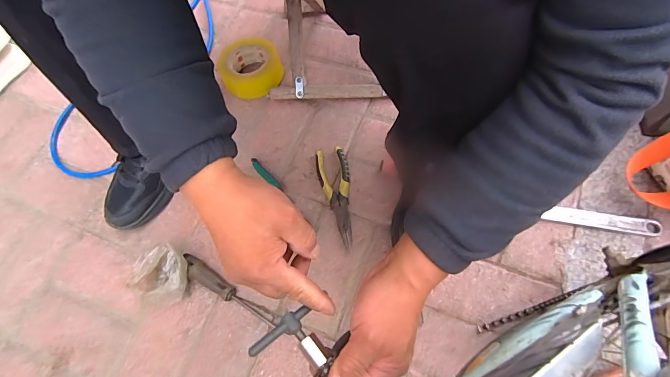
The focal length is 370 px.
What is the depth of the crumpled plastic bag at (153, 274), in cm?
59.7
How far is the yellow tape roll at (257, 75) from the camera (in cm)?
75.7
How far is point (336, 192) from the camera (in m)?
0.64
